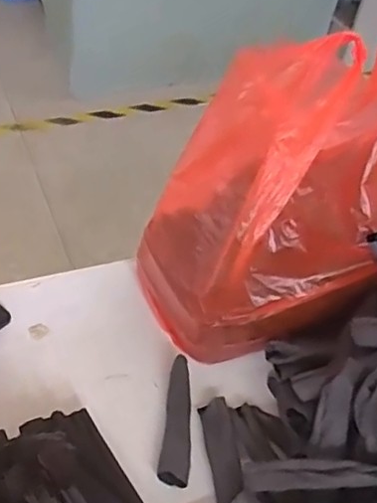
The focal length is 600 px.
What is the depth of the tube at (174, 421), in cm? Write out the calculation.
Opposite edges: (186, 358), (169, 486)
Real span ≈ 14.9 cm
Apparent span = √((186 − 169)² + (486 − 358)²) = 129 px
Depth = focal length × real span ÷ apparent span = 600 × 14.9 ÷ 129 = 69.3 cm
